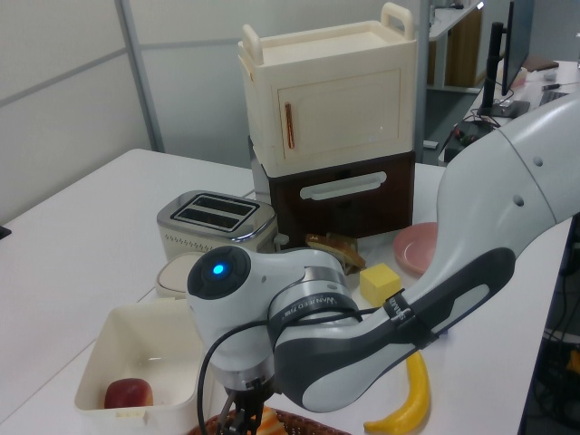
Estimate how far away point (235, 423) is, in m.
0.703
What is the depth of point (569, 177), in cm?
48.9
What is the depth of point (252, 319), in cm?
57.3
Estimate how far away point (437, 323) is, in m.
0.514
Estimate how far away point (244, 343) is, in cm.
58.9
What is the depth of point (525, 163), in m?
0.497
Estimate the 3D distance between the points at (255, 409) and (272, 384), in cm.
6.0
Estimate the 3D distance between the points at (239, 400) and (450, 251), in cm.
34.4
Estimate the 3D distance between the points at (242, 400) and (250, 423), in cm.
6.6
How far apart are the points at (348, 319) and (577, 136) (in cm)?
26.9
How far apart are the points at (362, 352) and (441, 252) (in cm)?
11.9
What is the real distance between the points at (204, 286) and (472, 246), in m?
0.260
